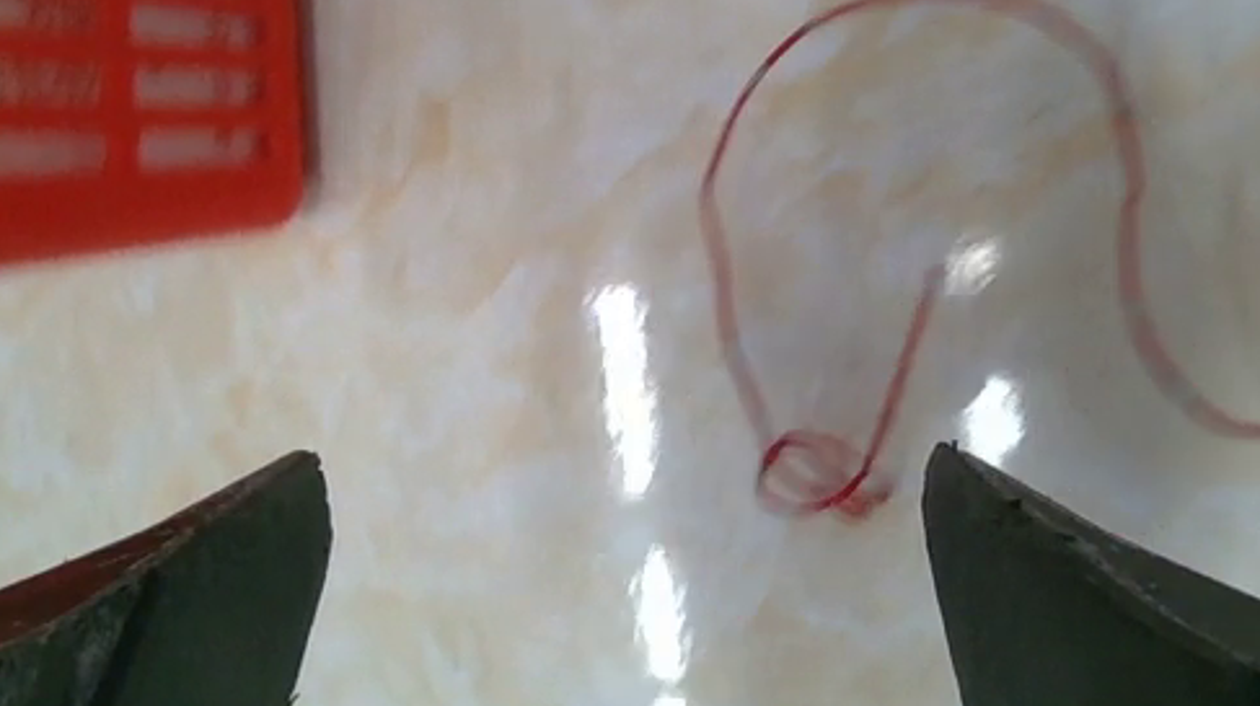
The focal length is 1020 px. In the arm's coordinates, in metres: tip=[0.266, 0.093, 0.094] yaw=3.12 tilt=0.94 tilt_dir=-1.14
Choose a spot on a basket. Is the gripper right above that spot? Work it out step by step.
Basket: at (65, 55)
Where the gripper would land: (822, 411)
Gap right in the image ≈ -0.138 m
Gap up in the image ≈ 0.074 m
Image right, in the arm's axes = (cos(yaw), sin(yaw)) = (cos(3.12), sin(3.12)) = (-1.000, 0.022)
Image up, in the arm's axes = (-sin(yaw), cos(yaw)) = (-0.022, -1.000)
Move = gap right × image right + gap up × image up = -0.138 × (-1.000, 0.022) + 0.074 × (-0.022, -1.000) = (0.136, -0.077) m
Target = tip + move = (0.266, 0.093) + (0.136, -0.077) = (0.402, 0.016) m
Length of the move = √(0.136² + (-0.077)²) = 0.156 m
Lined up (within 0.02 m)? 0.156 ≥ 0.02, so no
